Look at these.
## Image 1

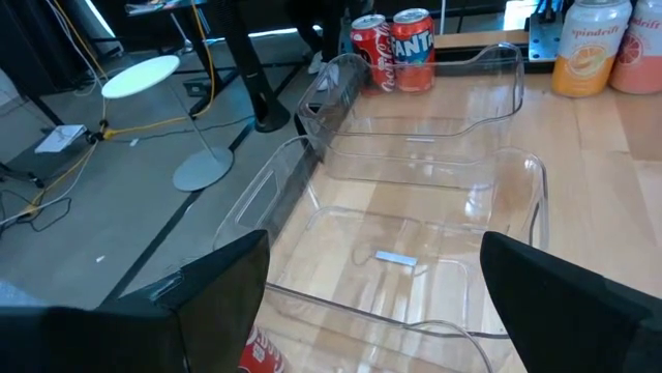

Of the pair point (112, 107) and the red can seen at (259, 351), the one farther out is point (112, 107).
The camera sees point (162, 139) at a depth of 2.51 meters.
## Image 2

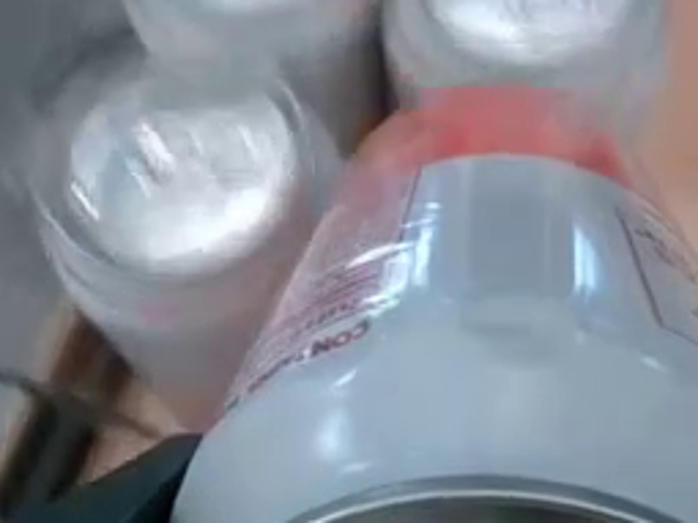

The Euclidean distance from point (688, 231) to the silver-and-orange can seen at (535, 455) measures 0.26 meters.
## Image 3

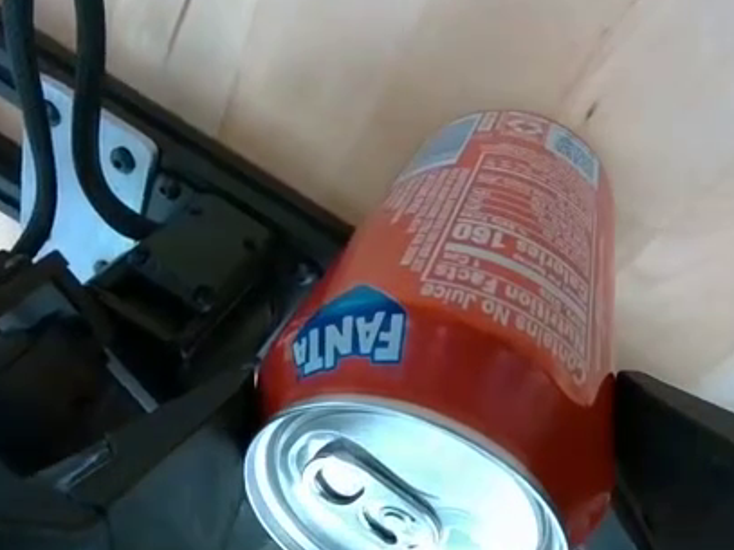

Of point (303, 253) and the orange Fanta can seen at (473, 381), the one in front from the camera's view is the orange Fanta can seen at (473, 381).
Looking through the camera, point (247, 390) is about 0.10 meters away.
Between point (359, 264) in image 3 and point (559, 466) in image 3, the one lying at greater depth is point (359, 264) in image 3.
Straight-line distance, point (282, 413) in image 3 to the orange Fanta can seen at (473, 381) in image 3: 0.03 meters.
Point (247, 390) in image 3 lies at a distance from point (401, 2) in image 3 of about 0.12 meters.
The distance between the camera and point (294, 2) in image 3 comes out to 0.18 meters.
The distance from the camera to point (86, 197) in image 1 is 2.21 meters.
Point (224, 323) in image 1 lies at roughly 0.08 meters from the camera.
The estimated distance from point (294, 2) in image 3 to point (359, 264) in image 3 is 0.11 meters.
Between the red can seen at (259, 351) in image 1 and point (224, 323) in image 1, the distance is 0.19 meters.
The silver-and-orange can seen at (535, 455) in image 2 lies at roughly 0.07 meters from the camera.
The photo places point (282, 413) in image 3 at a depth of 0.09 meters.
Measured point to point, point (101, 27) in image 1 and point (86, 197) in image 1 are 2.97 meters apart.
